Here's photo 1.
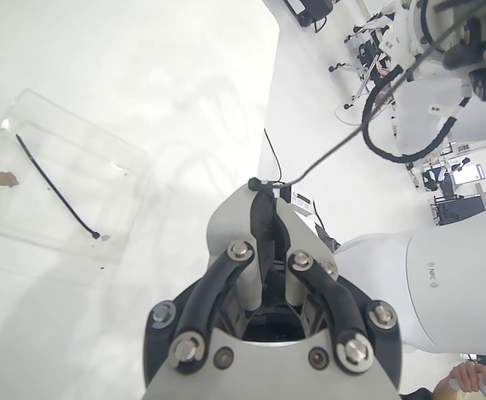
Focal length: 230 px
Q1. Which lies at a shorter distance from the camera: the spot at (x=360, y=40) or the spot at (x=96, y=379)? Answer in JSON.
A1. {"estimate": "spot at (x=96, y=379)"}

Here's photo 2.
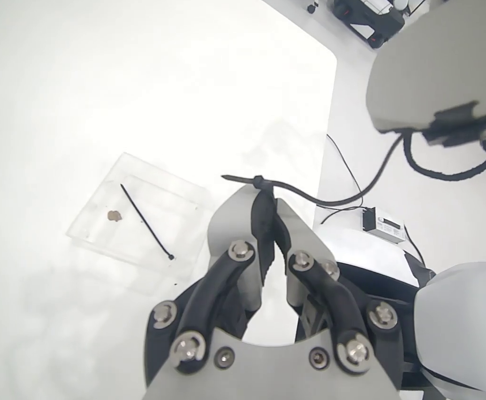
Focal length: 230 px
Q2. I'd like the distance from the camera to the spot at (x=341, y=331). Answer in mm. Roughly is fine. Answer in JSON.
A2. {"estimate_mm": 59}

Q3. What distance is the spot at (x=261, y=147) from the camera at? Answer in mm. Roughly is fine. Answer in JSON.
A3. {"estimate_mm": 358}

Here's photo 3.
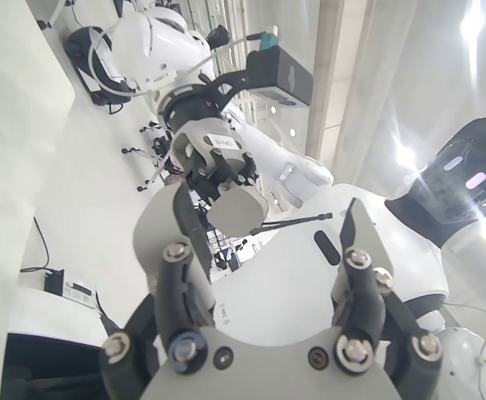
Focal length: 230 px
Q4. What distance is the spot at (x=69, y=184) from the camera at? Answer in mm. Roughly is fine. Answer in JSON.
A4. {"estimate_mm": 1620}

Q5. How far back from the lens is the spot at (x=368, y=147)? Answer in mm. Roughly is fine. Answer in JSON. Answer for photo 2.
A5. {"estimate_mm": 1548}

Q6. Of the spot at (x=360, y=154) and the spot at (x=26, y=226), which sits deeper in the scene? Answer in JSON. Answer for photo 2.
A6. {"estimate": "spot at (x=360, y=154)"}

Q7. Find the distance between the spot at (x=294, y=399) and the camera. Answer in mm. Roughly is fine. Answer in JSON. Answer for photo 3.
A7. {"estimate_mm": 50}

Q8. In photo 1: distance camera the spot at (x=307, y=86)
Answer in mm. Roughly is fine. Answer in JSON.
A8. {"estimate_mm": 2062}

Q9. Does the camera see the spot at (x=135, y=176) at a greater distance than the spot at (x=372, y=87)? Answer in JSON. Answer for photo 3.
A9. {"estimate": false}

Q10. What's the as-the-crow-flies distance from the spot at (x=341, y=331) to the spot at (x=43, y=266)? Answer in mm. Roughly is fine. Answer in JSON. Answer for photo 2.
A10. {"estimate_mm": 264}

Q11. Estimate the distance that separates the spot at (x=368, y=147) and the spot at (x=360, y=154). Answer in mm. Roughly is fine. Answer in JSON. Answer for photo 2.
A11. {"estimate_mm": 129}

